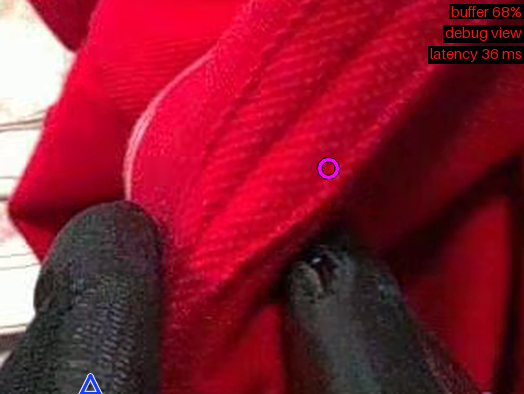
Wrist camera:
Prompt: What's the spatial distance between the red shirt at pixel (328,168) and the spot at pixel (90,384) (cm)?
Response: Best guess: 3.1 cm.

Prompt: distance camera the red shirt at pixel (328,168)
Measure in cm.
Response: Depth: 7.6 cm.

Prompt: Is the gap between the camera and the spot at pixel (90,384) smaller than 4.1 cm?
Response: no

